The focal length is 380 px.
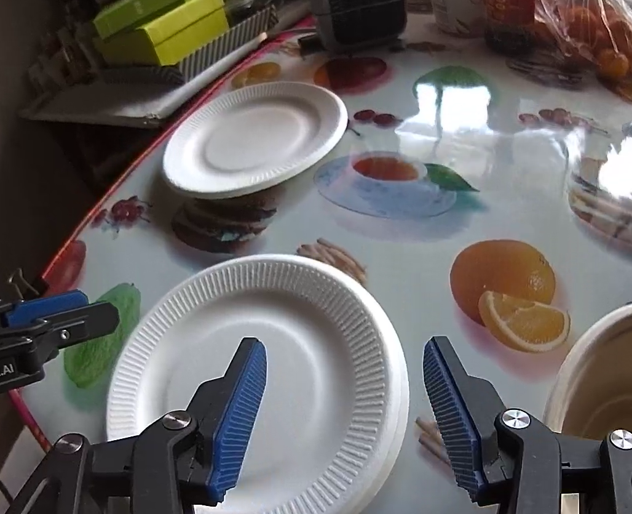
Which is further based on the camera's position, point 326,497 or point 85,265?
point 85,265

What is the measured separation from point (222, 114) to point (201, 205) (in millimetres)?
122

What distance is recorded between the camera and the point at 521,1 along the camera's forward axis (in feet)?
0.978

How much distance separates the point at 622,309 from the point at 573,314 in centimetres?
5.0

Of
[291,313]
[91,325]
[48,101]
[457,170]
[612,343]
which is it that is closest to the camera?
[612,343]

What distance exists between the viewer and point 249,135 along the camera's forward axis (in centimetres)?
33.9

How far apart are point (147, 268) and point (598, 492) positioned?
0.986ft

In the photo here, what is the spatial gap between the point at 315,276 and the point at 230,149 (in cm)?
17.5

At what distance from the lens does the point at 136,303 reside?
0.852 feet

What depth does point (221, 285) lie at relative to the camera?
23.6 centimetres

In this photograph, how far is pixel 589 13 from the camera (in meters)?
0.276

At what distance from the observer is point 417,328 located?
19.9 centimetres

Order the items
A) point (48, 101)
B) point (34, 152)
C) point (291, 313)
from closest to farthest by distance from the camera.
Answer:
point (291, 313)
point (48, 101)
point (34, 152)

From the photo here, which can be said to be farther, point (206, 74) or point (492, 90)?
point (206, 74)

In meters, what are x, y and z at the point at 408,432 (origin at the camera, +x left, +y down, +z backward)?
(-0.044, 0.086, -0.167)

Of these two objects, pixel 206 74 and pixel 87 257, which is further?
pixel 206 74

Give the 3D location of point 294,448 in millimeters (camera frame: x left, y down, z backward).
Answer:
(12, 97, -175)

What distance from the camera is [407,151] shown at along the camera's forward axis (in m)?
0.284

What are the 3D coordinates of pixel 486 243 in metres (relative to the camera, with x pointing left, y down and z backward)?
(-0.106, -0.008, -0.219)

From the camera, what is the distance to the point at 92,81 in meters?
0.691

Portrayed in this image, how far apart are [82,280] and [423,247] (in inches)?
11.19

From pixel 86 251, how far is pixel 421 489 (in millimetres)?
332

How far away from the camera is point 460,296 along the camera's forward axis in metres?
0.203
